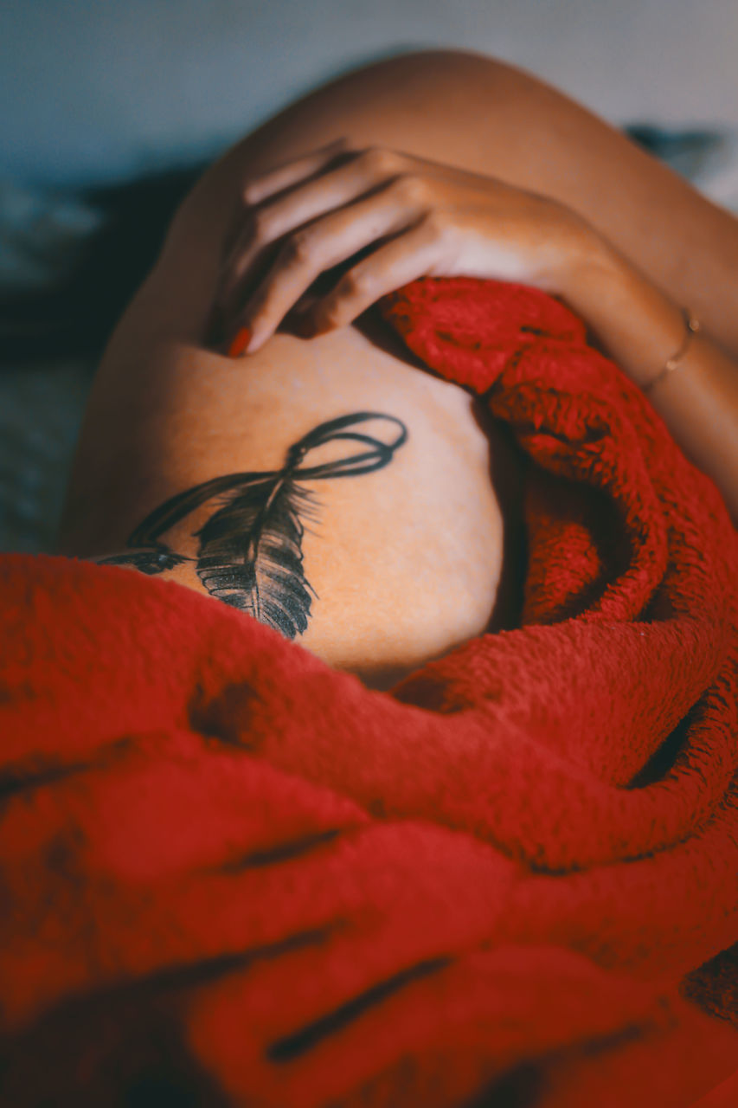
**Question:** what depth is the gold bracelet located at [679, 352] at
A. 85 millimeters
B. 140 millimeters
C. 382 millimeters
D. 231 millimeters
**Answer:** C. 382 millimeters

